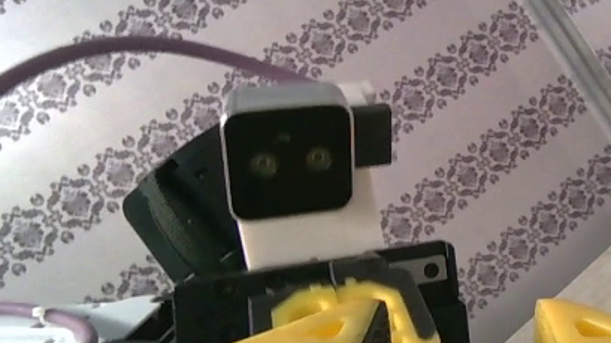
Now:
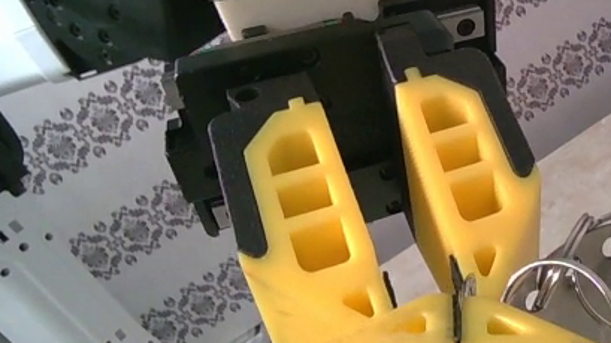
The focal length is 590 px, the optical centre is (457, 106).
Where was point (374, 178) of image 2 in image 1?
out of view
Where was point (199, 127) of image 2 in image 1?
moved
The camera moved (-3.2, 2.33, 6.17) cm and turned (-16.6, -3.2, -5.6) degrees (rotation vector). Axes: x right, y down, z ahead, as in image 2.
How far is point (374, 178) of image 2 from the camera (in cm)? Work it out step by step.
Same point in image 1: out of view, so can't triangulate
Depth ≈ 18.2 cm
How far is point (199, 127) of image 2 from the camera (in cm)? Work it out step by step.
Same point in image 1: it moved, so can't triangulate
Depth ≈ 15.7 cm
